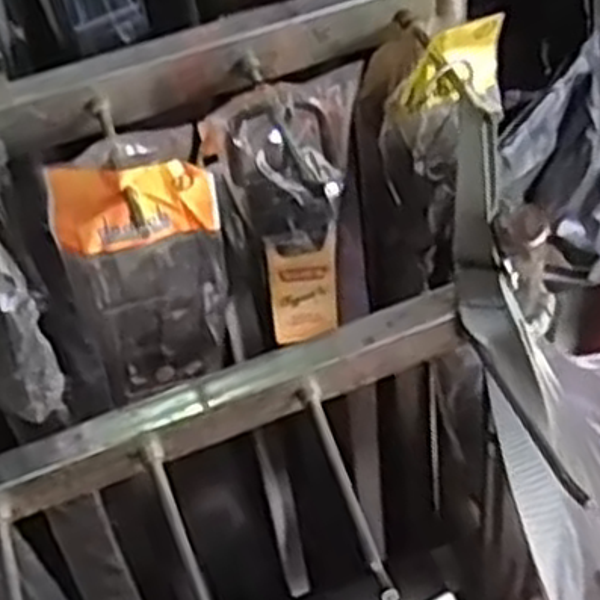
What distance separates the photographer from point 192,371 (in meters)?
0.517

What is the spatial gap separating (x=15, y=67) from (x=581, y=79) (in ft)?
0.988

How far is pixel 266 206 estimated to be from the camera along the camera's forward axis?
481mm

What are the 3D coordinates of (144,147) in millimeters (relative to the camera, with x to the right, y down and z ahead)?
(-68, -67, 448)

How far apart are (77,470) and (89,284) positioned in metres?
0.080

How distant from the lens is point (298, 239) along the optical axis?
0.503 meters

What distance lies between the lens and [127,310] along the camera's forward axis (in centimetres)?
47.7

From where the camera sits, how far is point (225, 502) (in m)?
0.712

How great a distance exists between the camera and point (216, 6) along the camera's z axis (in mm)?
549

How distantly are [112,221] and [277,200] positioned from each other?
0.082 meters

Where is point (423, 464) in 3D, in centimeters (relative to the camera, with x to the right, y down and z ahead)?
(8.3, 10.9, 71.5)

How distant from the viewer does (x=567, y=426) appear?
0.509 meters

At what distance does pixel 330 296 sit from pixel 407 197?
65 mm

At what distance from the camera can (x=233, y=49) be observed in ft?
1.555

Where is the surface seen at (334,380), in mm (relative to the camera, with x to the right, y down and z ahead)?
(15, 35, 464)

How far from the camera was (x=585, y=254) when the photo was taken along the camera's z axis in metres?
0.608

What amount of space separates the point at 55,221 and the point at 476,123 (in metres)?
0.182

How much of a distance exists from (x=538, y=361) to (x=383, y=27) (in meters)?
0.170
